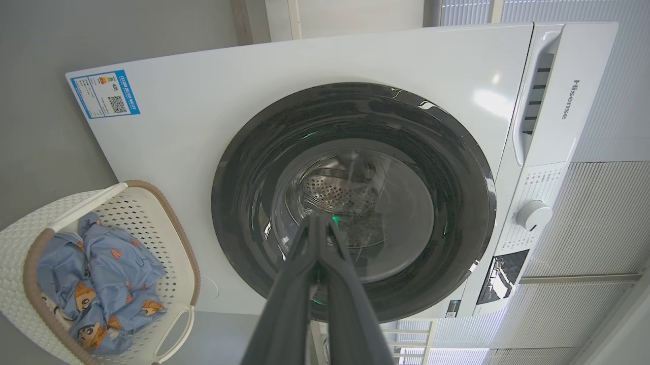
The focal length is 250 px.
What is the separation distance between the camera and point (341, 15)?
0.877 metres

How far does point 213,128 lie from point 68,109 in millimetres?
242

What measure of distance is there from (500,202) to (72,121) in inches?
27.71

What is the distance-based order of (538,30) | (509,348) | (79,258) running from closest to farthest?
(538,30)
(79,258)
(509,348)

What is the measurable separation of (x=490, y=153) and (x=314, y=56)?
0.286 metres

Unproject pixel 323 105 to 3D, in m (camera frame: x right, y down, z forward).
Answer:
(0.000, -0.094, 0.324)

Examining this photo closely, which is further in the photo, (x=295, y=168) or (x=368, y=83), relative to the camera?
(x=295, y=168)

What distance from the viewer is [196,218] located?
18.49 inches

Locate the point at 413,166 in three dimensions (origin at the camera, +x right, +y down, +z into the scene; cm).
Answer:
(13.7, -1.8, 38.5)

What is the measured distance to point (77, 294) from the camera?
1.069 ft

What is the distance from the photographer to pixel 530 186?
0.389m

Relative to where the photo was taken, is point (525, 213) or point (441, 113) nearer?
point (441, 113)

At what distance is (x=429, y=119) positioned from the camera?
0.320 meters

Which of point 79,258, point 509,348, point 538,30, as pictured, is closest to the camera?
point 538,30

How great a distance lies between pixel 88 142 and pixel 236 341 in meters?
0.850

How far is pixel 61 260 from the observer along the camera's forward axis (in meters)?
0.339

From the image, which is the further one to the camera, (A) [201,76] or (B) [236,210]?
(B) [236,210]

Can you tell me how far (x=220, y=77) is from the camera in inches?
13.33

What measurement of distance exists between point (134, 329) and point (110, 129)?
0.334 meters

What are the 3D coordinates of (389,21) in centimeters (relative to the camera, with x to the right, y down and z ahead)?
(23.2, -55.8, 87.6)

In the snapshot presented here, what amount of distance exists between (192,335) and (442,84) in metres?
0.836

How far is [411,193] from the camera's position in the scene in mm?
424

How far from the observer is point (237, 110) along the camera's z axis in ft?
1.173
